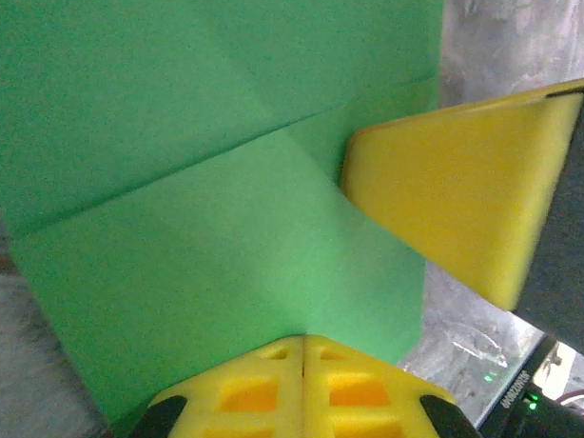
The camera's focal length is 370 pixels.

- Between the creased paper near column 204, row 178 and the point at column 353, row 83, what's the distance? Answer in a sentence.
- The estimated distance from the point at column 353, row 83 to the creased paper near column 204, row 178 is 3.8 centimetres.
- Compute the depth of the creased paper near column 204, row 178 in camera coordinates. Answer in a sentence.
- In camera coordinates, the creased paper near column 204, row 178 has a depth of 6.1 centimetres.
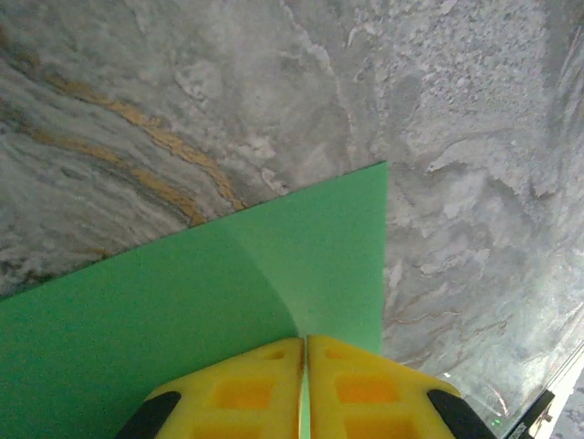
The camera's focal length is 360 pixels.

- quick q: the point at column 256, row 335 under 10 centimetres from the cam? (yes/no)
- Yes.
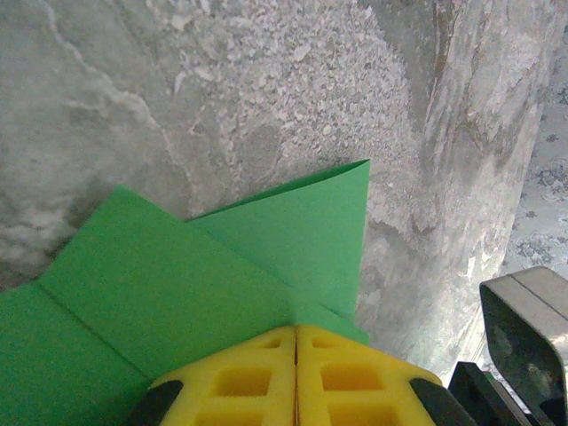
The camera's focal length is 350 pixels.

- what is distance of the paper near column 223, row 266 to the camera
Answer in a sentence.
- The depth of the paper near column 223, row 266 is 6.9 centimetres.
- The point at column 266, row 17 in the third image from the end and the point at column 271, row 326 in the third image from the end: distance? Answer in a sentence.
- The distance separating the point at column 266, row 17 in the third image from the end and the point at column 271, row 326 in the third image from the end is roughly 6.1 centimetres.
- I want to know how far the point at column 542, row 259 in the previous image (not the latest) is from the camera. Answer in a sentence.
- The z-distance from the camera to the point at column 542, row 259 in the previous image (not the latest) is 20.9 centimetres.
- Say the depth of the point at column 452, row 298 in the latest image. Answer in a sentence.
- From the lens, the point at column 452, row 298 in the latest image is about 26.9 centimetres away.
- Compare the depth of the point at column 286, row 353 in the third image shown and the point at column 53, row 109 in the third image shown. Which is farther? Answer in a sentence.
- Measured from the camera, the farther of the point at column 286, row 353 in the third image shown and the point at column 53, row 109 in the third image shown is the point at column 286, row 353 in the third image shown.
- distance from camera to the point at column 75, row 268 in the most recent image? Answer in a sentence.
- The depth at the point at column 75, row 268 in the most recent image is 4.9 centimetres.
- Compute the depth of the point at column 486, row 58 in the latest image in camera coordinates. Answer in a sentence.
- The depth at the point at column 486, row 58 in the latest image is 18.3 centimetres.
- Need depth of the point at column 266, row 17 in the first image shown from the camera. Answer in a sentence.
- The distance from the camera to the point at column 266, row 17 in the first image shown is 6.0 centimetres.
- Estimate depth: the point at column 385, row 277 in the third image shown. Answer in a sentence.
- Along the camera's viewing axis, the point at column 385, row 277 in the third image shown is 14.6 centimetres out.
